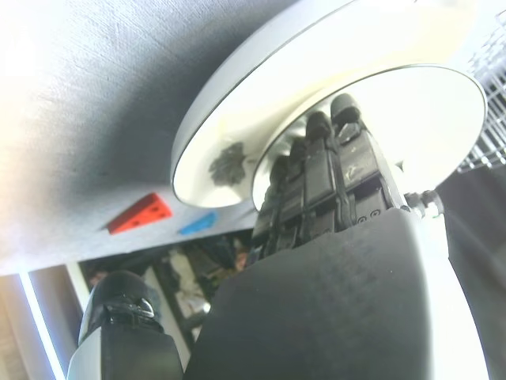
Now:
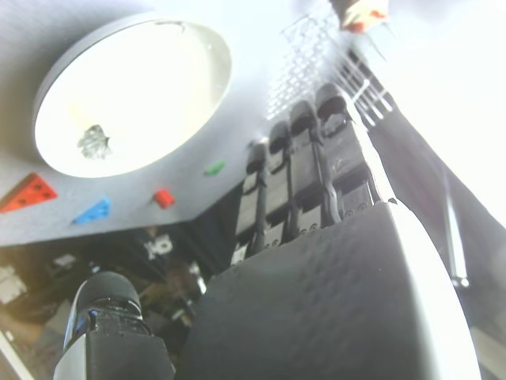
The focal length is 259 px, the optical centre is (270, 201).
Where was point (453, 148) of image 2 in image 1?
out of view
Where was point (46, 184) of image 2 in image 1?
[164, 206]
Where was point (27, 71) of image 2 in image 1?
[176, 72]
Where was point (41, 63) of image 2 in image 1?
[199, 60]
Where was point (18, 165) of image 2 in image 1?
[139, 188]
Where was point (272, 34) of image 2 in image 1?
[480, 25]
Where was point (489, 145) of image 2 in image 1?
out of view
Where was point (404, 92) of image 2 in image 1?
out of view
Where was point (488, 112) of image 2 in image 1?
out of view
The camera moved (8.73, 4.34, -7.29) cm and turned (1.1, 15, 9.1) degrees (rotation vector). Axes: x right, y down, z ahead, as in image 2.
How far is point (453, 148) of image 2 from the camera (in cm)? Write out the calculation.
Same point in image 1: out of view, so can't triangulate
Depth by eye ≈ 50.0 cm
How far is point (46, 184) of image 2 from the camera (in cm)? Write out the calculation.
Same point in image 1: (164, 206)
Lens distortion: small
Corrected for the turn = (164, 206) rotated by (-1.1, -15, -9.1) degrees = (76, 238)
Shift in y = 238 − 184 = 54 px
Pixels from centre = 238 − 201 = 37 px
Depth = (focal length × move down − pixels from centre × move ahead) ÷ shift = (259 × 4.34 − 37 × (-7.29)) ÷ 54 = (1124.06 − (-269.73)) ÷ 54 = 1393.79 ÷ 54 = 25.8 cm
